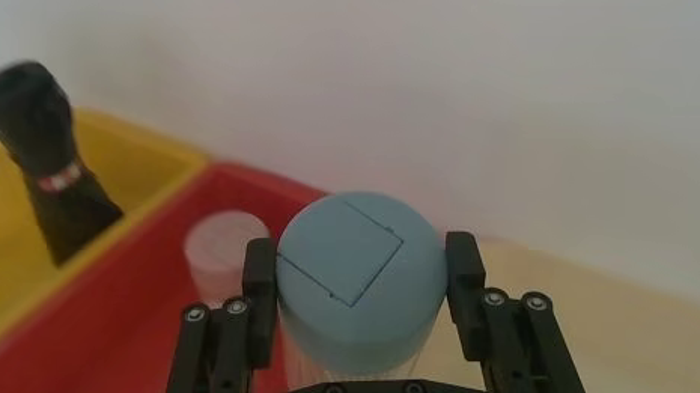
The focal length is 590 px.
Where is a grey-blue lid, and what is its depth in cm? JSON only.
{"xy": [354, 279], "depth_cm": 16.2}
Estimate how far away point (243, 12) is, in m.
0.36
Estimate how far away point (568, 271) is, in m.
0.33
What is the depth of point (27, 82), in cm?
36.5
